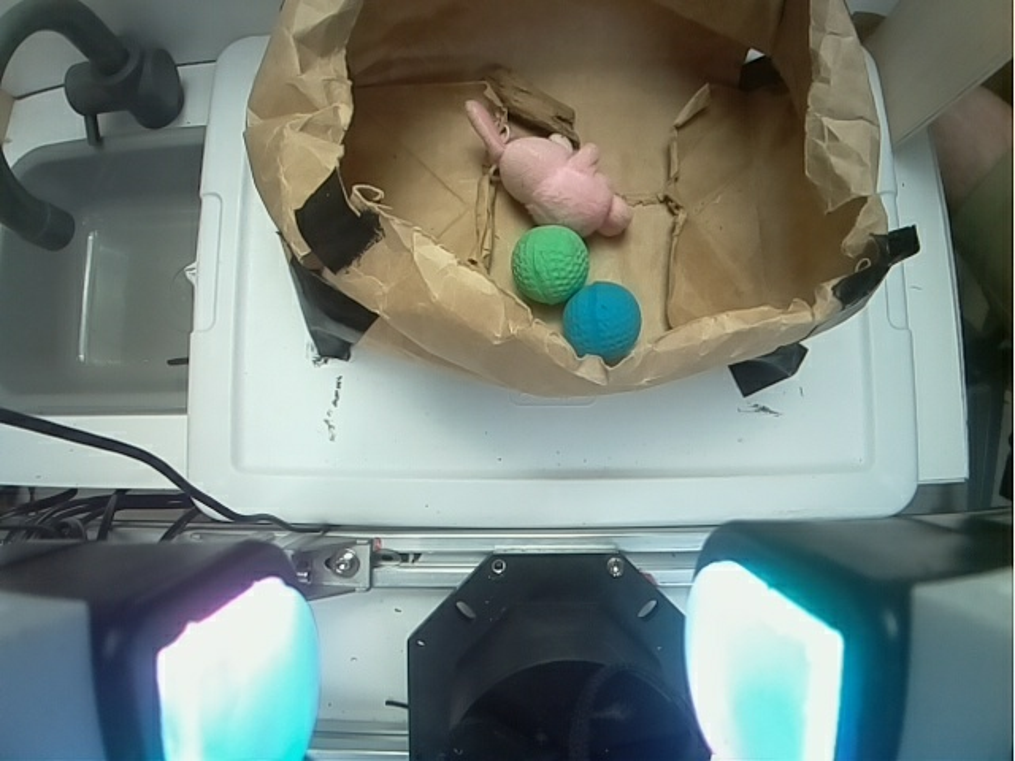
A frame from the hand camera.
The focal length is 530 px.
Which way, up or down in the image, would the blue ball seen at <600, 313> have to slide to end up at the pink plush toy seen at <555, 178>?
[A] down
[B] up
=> [B]
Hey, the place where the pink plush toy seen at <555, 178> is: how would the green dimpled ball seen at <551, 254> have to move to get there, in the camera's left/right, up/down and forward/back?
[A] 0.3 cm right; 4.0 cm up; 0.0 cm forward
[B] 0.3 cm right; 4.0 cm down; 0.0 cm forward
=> [A]
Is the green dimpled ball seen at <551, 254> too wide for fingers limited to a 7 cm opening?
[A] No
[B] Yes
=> [A]
